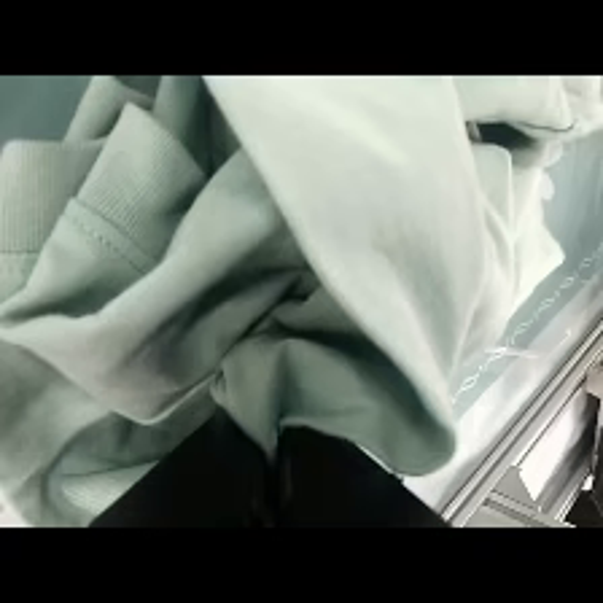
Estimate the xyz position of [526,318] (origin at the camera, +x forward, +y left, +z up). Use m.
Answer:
(0.404, -0.153, -0.004)

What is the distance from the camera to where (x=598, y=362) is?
1.706ft

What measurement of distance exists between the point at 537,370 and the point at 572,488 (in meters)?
0.201

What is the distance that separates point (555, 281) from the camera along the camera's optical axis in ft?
1.391

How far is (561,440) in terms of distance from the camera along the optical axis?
1.686 ft

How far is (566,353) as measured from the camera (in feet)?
1.571

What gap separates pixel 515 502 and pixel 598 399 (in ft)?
0.611

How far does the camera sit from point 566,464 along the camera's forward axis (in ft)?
1.785

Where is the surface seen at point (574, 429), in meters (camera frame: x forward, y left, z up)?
(0.535, -0.243, -0.097)

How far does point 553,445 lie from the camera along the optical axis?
0.500 m

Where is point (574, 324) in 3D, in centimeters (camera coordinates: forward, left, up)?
(47.4, -21.5, -0.9)

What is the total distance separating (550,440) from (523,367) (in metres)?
0.105

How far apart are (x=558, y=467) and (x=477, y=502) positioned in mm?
162

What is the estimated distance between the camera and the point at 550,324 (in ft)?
1.435

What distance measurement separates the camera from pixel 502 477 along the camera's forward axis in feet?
1.399

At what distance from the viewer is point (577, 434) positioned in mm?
544

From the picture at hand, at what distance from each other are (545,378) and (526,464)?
63 mm
